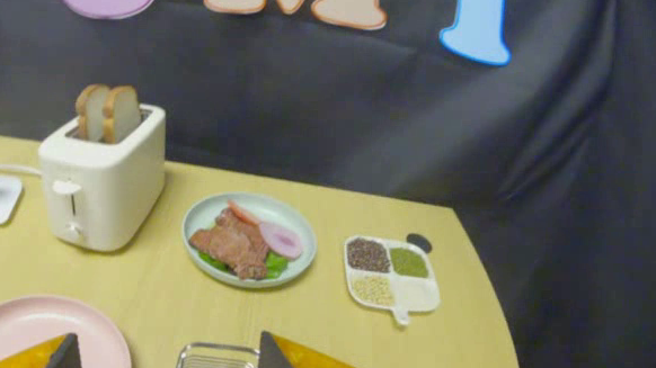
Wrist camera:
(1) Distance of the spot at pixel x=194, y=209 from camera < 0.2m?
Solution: No.
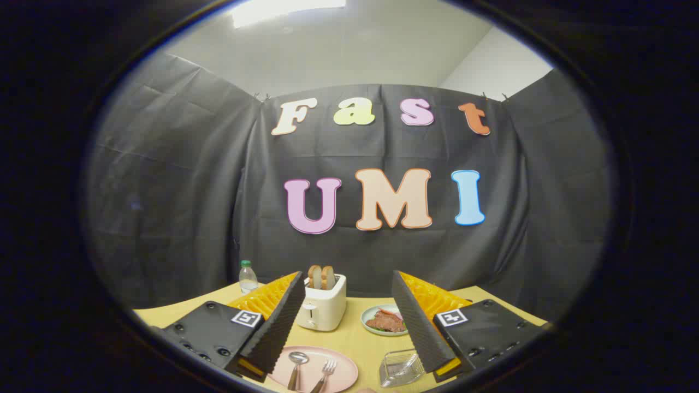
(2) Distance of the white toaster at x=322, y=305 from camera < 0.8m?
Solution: Yes.
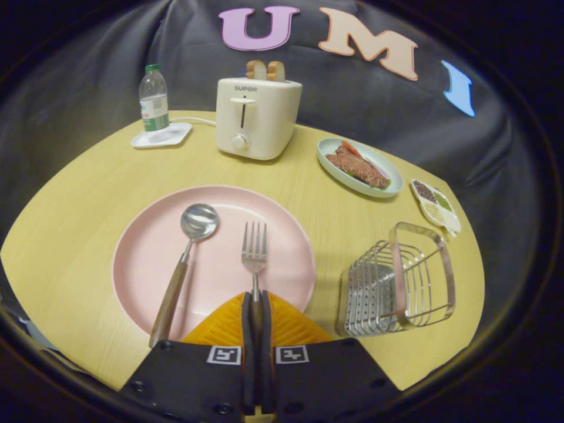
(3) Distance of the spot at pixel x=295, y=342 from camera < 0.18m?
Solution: Yes.
